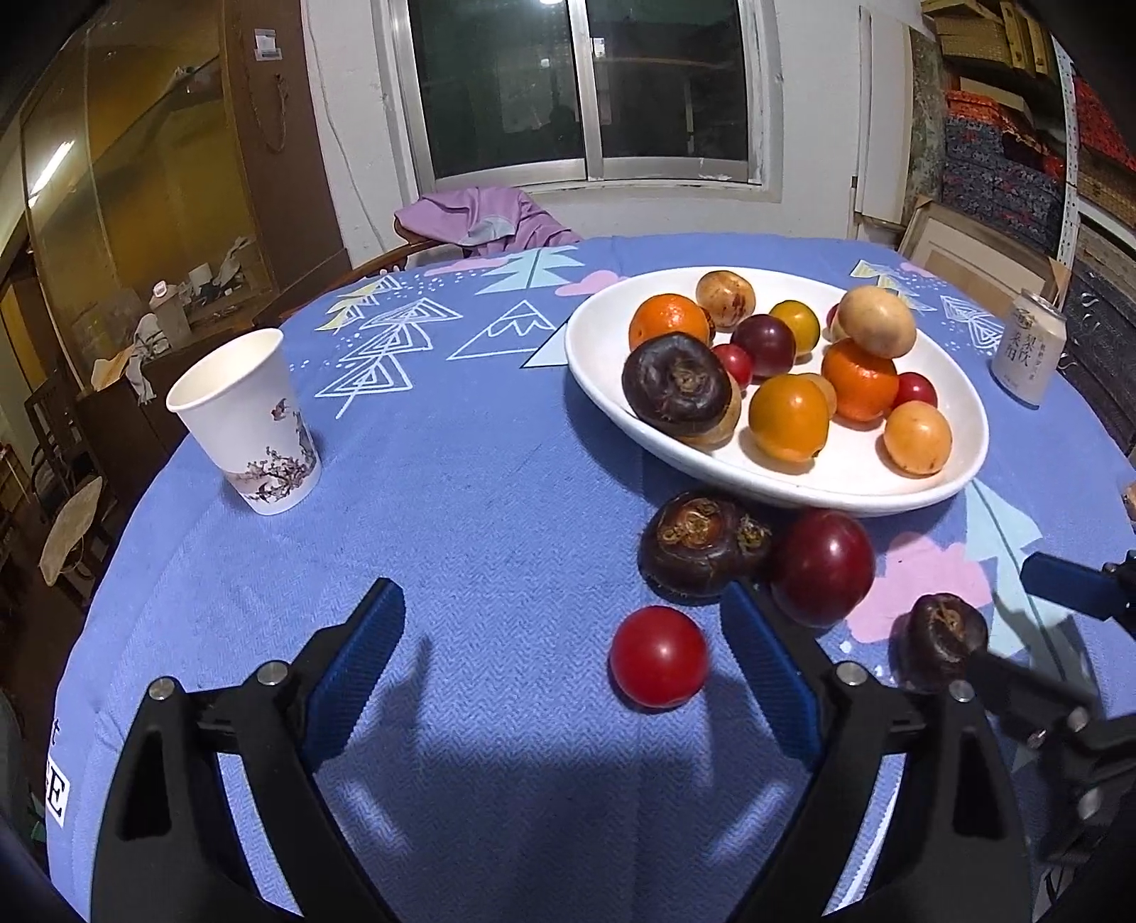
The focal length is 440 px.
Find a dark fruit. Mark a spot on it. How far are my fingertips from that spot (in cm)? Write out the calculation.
Where the fingertips would meet: pixel (560, 582), depth ≈ 13.1 cm
Dark fruit: pixel (676, 385), depth ≈ 15.7 cm
Ahead = object depth - fingertip depth = 15.7 - 13.1 = 2.6 cm
Right of the fingertips ≈ 4.3 cm
Down from the fingertips ≈ -6.5 cm
Distance = √(ahead² + right² + down²) = √(2.6² + 4.3² + (-6.5)²) = 8.2 cm
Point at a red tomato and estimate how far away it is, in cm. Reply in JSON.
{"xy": [660, 662], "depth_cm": 11.0}
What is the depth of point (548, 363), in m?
0.28
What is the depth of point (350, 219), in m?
1.08
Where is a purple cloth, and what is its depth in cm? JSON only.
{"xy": [490, 219], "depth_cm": 88.0}
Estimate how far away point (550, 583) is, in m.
0.16
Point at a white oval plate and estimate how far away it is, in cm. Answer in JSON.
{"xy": [850, 476], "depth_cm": 17.2}
